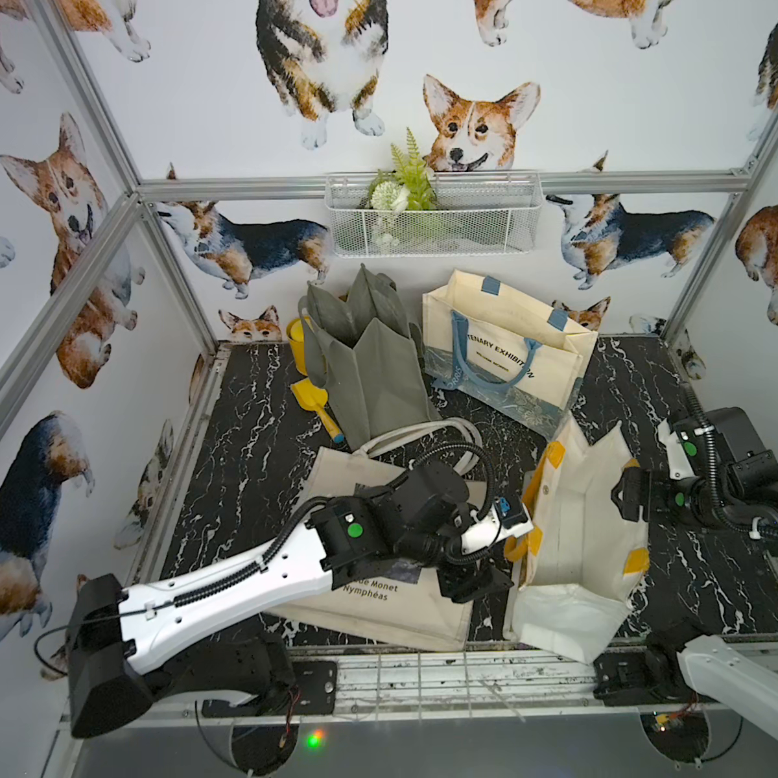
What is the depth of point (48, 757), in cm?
70.5
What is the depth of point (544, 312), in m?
0.977
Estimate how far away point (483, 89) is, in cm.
84.3
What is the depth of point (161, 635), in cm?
41.1
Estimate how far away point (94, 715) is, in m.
0.402
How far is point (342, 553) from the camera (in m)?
0.483
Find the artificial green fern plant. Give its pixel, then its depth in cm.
(408, 187), 83.4 cm
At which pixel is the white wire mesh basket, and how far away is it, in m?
(474, 212), 0.860 m
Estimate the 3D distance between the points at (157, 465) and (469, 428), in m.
0.669
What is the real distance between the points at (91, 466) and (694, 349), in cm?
130.3
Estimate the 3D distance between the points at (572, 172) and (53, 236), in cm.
90.5
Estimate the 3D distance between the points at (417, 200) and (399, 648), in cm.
76.3
